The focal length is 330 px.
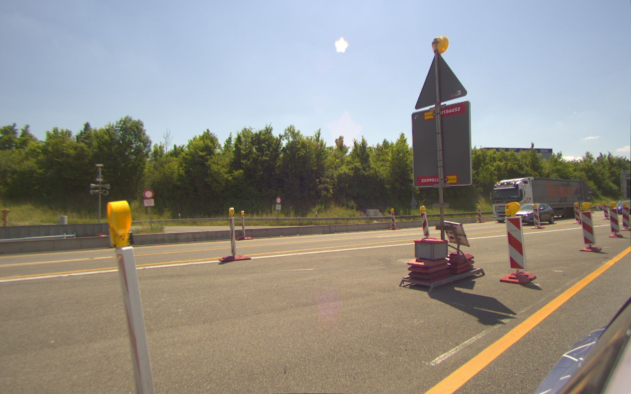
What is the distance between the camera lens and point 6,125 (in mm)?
42860

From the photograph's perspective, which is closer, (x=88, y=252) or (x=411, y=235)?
(x=88, y=252)

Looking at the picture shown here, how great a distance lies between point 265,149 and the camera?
43662mm

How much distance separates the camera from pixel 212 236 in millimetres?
17534

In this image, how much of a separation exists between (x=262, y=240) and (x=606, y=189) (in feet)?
301

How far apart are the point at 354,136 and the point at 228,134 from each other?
762 inches

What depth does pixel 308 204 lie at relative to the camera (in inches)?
1587

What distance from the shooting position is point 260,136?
44.1 metres

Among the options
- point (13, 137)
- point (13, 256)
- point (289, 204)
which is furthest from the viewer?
point (13, 137)

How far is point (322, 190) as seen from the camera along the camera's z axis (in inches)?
1598

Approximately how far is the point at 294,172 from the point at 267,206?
6.76 metres

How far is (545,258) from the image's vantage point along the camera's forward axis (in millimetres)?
8866

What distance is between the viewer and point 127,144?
39848mm

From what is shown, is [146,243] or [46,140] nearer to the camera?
[146,243]

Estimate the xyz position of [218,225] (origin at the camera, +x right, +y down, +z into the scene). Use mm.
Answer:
(-10021, 3313, 35089)

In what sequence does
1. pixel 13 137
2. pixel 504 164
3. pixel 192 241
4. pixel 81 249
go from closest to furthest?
pixel 81 249 → pixel 192 241 → pixel 13 137 → pixel 504 164

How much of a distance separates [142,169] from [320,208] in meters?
23.0

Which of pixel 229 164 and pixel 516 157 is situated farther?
pixel 516 157

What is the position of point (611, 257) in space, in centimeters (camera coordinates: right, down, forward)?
(810, 167, 880)

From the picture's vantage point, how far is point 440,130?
6.75 meters

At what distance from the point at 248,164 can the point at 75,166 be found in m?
20.1

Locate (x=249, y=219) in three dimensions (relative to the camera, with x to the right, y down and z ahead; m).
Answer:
(-6.51, 2.68, 34.61)

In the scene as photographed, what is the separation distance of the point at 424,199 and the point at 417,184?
41779 mm
